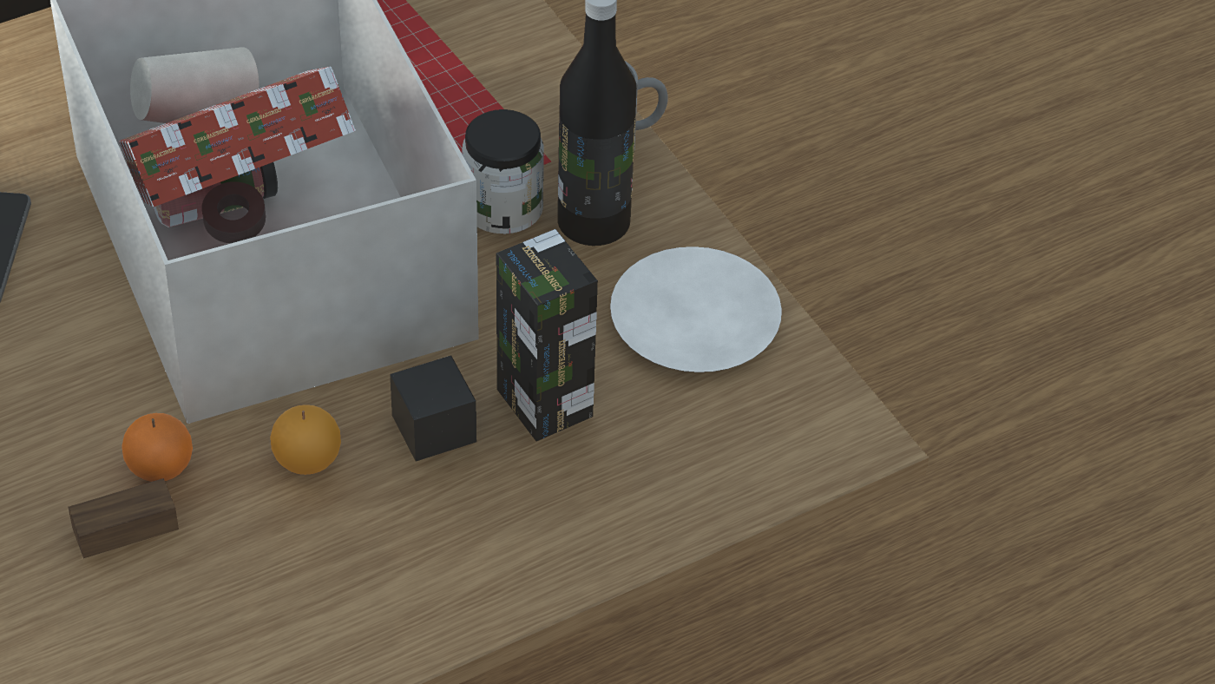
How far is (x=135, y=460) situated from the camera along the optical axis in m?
2.426

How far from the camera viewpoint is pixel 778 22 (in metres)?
3.950

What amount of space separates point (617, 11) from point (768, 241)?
52.7cm

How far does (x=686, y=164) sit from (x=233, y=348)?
137.9 cm

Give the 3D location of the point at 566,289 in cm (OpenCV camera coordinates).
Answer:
(-3.8, -4.8, 238.1)

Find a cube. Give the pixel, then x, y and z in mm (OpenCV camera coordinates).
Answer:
(433, 408), at (-163, 62, 2452)

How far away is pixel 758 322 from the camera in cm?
260.9

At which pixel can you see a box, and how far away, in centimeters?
[546, 334], 240.3 centimeters

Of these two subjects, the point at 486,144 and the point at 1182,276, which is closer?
the point at 486,144

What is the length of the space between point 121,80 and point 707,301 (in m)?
0.651

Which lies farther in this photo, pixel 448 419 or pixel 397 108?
pixel 397 108

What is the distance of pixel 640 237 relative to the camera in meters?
2.699

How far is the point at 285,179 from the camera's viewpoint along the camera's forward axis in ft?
8.984

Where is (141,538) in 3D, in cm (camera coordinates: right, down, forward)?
(-43.1, 18.2, 241.3)

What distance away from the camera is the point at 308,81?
2.459 m

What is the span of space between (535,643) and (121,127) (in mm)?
768

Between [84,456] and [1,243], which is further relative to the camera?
[1,243]

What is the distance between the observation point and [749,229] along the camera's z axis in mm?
3650

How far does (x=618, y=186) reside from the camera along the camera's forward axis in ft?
8.649
